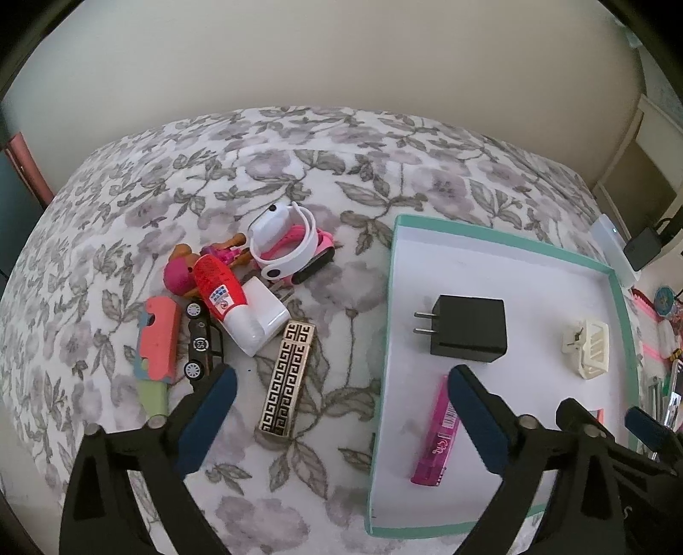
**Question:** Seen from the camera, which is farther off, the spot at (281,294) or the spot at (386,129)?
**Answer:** the spot at (386,129)

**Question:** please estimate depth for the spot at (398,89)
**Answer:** 34.4 centimetres

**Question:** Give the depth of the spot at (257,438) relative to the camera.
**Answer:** 15.5 centimetres

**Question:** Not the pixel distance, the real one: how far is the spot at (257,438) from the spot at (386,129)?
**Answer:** 40.0 centimetres

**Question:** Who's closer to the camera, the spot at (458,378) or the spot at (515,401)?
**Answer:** the spot at (458,378)

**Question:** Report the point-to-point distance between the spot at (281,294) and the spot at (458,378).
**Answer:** 14.8 centimetres

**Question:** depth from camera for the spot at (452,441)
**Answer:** 14.0 centimetres

